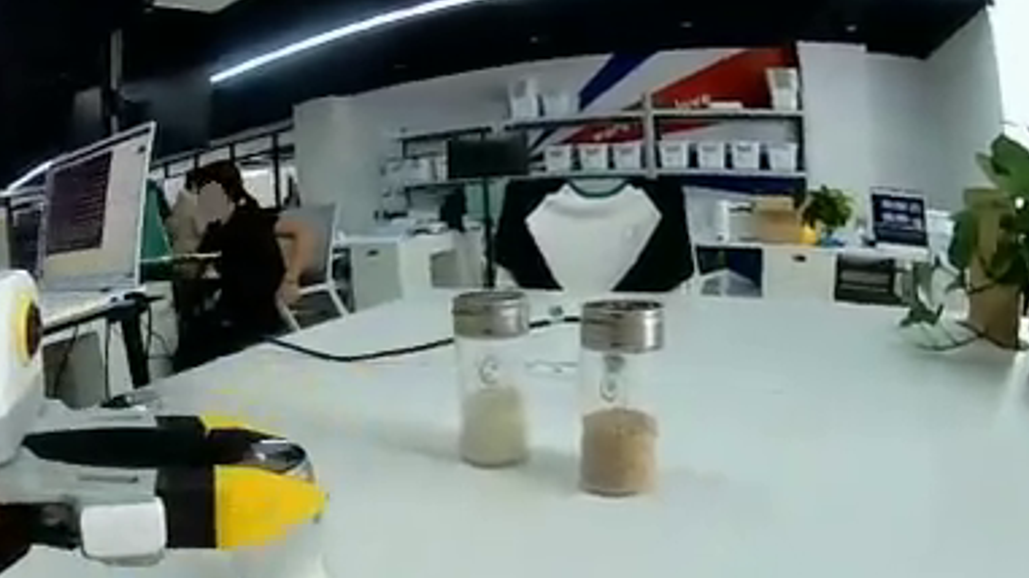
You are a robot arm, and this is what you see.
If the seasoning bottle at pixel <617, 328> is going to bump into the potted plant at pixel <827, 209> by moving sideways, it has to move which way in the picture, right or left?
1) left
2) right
2
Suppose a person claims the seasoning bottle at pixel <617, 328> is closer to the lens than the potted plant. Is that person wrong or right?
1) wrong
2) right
2
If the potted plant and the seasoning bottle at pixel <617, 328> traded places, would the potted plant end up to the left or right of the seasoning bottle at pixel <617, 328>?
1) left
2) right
1
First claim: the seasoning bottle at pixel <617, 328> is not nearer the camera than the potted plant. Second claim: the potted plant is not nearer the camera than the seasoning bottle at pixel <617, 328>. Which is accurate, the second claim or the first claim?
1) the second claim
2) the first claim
1
